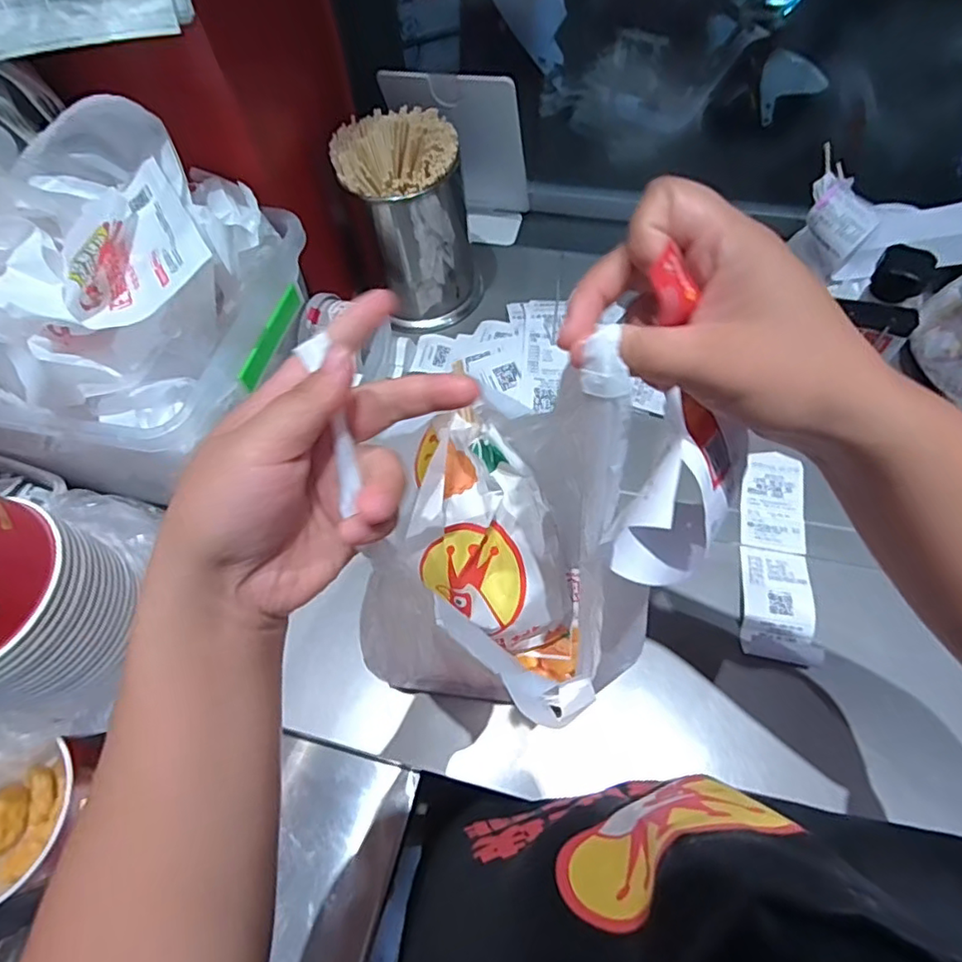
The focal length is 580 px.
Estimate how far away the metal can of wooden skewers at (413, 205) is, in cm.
64.6
